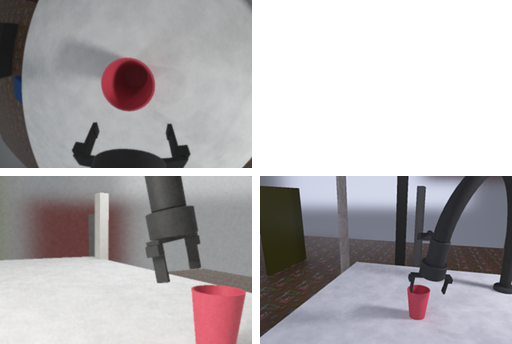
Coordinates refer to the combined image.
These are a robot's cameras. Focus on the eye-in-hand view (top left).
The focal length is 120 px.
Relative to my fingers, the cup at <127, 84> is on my left.
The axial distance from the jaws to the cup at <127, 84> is 11.5 cm.
